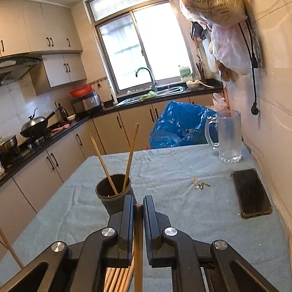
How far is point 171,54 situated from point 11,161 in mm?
2094

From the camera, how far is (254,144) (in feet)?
2.263

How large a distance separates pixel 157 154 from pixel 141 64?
71.15 inches

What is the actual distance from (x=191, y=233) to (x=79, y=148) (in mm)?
1474

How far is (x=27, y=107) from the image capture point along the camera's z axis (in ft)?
4.767

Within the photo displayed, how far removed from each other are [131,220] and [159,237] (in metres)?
0.023

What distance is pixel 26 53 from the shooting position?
3.496 ft

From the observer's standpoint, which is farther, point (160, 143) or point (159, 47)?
point (159, 47)

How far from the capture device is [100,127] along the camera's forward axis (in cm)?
180.7

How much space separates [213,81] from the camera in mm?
1573

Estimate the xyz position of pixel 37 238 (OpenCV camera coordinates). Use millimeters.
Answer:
(-314, 263, 334)

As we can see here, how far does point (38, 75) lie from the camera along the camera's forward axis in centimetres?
144.5

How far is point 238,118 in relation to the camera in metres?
0.411

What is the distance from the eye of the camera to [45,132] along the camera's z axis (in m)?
1.362

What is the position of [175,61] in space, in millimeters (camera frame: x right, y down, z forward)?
(389, -1080, 1865)

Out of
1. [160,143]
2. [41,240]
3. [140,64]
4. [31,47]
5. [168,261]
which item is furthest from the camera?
[140,64]

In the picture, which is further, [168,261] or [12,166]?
[12,166]

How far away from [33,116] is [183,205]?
1548 millimetres

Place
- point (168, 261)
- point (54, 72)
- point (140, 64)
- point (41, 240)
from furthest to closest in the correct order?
point (140, 64) → point (54, 72) → point (41, 240) → point (168, 261)

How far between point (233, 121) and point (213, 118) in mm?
76

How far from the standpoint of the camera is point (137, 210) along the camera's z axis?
110 millimetres

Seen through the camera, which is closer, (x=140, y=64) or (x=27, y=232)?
(x=27, y=232)

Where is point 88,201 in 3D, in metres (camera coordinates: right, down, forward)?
(-0.180, 0.172, 0.461)
